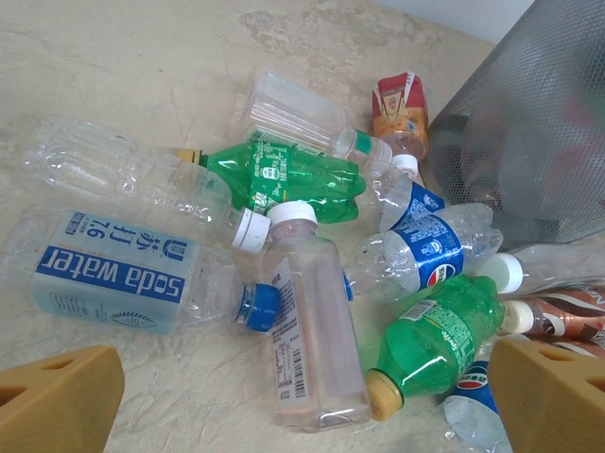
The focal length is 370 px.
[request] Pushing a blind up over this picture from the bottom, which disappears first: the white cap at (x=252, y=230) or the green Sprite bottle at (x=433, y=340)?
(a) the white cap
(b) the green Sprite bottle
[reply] (b)
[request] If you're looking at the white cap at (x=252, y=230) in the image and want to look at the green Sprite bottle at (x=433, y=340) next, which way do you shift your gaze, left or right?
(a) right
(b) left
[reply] (a)
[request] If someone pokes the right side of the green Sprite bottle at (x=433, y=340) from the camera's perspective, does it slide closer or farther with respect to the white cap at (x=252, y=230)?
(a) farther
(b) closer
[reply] (b)
